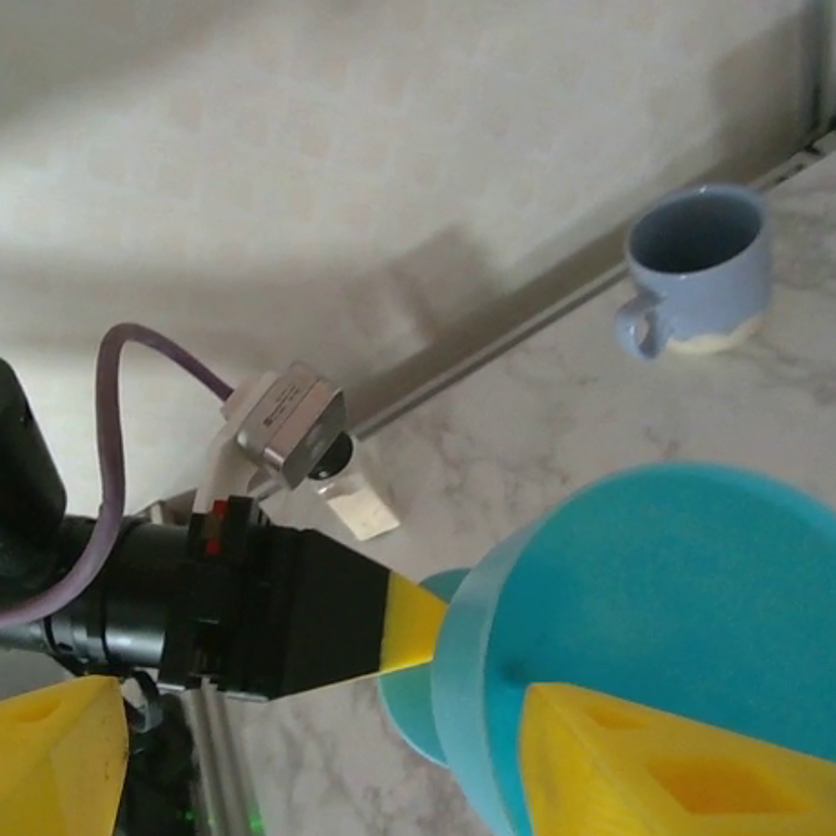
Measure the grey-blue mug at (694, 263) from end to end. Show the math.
Physical size ≈ 11.6 cm
Opposite edges: (694, 189), (694, 352)
Apparent size = 352 − 189 = 163 px
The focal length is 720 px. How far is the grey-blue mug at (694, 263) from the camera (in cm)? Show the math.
Distance from the camera = focal length × physical size ÷ apparent size = 720 × 11.6 ÷ 163 = 51.2 cm
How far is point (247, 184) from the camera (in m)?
0.539
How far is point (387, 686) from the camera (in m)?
0.268
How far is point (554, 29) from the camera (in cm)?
53.3
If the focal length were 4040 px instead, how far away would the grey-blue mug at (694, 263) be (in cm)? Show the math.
Distance from the camera = focal length × physical size ÷ apparent size = 4040 × 11.6 ÷ 163 = 287.5 cm
